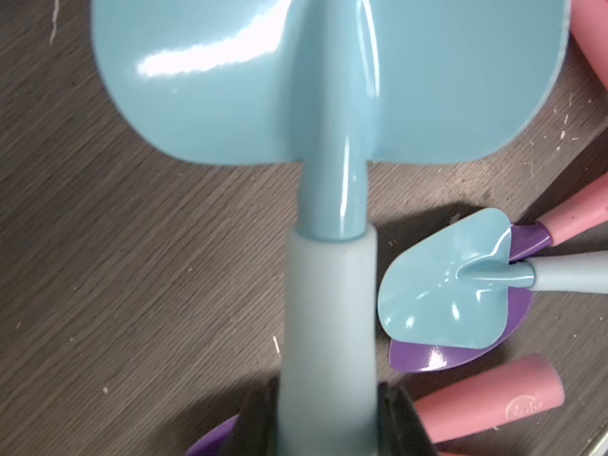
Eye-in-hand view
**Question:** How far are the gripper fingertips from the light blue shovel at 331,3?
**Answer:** ~8.5 cm

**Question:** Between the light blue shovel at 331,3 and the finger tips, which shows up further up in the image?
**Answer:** the light blue shovel at 331,3

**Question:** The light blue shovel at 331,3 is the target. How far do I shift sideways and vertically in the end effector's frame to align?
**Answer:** right by 0.2 cm / up by 8.4 cm

